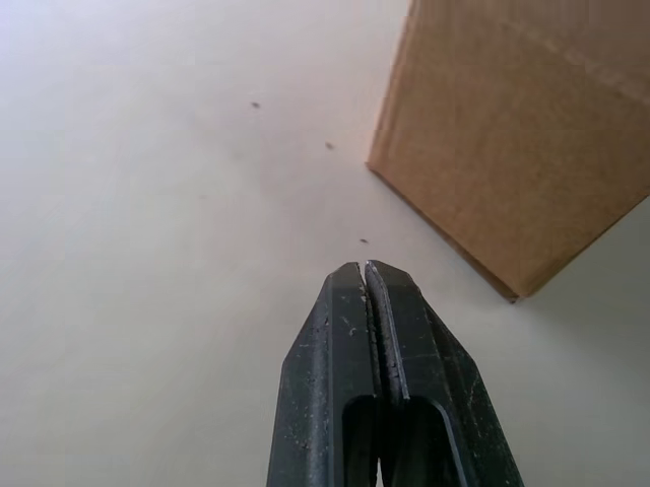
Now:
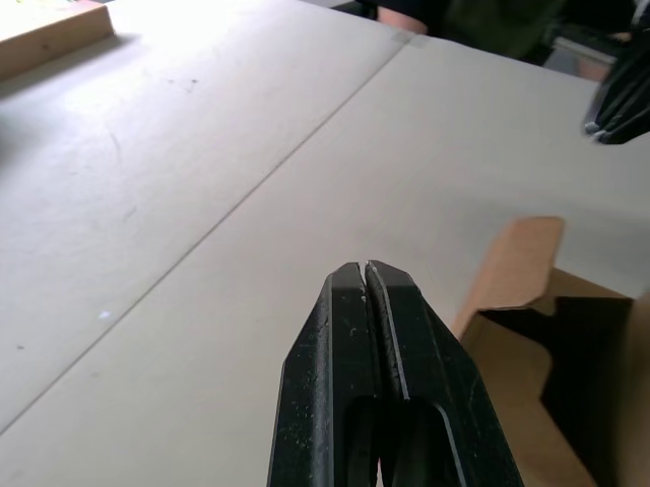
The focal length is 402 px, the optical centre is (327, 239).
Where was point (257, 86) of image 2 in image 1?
out of view
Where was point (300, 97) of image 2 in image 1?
out of view
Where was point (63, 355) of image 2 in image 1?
out of view
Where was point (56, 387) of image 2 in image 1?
out of view
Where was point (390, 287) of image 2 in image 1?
on the gripper
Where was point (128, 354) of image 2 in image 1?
out of view
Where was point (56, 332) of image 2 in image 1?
out of view
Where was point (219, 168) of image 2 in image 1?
out of view
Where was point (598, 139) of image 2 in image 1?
out of view
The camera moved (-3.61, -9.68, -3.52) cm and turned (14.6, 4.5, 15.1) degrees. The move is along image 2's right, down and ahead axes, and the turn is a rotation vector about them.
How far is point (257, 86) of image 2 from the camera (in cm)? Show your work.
Match in image 1: out of view, so can't triangulate
Estimated depth ~ 40.5 cm
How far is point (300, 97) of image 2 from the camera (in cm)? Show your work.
Match in image 1: out of view, so can't triangulate
Estimated depth ~ 39.8 cm
